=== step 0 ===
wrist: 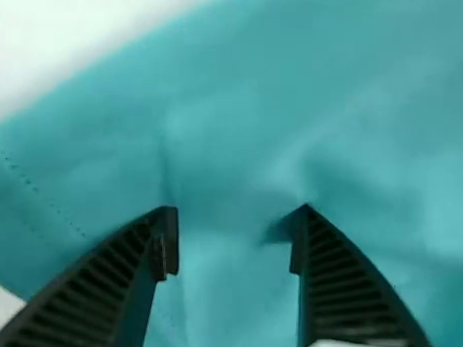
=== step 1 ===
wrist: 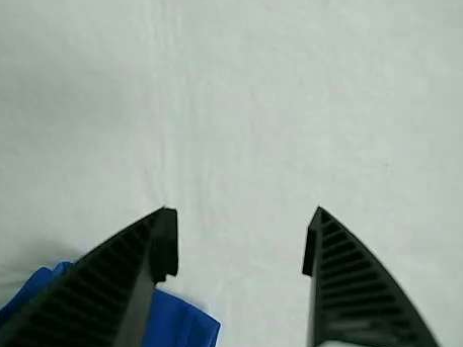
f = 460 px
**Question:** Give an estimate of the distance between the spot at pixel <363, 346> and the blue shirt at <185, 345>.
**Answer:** 0.159 m

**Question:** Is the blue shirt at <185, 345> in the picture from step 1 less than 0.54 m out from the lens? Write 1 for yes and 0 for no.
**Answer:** 1

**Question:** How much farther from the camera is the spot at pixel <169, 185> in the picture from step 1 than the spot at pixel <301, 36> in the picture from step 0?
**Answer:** 0.118 m

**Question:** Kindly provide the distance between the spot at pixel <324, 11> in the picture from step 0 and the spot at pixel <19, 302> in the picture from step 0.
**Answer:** 0.117 m

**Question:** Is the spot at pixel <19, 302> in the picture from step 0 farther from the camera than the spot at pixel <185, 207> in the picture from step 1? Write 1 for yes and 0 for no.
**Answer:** 0

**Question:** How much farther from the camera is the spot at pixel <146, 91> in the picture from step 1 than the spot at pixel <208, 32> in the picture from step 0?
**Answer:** 0.113 m

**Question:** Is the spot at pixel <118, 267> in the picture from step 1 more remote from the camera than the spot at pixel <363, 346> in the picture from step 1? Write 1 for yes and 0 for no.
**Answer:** 1

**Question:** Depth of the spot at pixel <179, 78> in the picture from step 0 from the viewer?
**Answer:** 0.103 m

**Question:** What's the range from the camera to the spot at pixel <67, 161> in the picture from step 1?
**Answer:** 0.221 m

